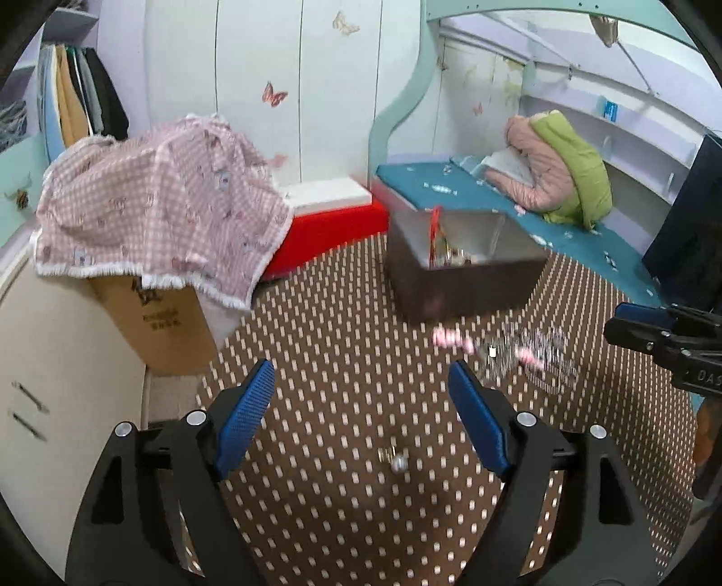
[INFO] the spot at 346,344-the spot at 150,293 closer to camera: The spot at 346,344.
[INFO] sensor-to-spot at 419,132 distance: 1.379 m.
[INFO] the spot at 248,505 camera depth: 0.123 m.
[INFO] the spot at 126,294 to the spot at 419,132 dist: 1.591 m.
[INFO] distance to the spot at 294,222 minus distance to the spot at 305,510: 1.002 m.
[INFO] the spot at 126,294 depth (from camera): 0.632 m.
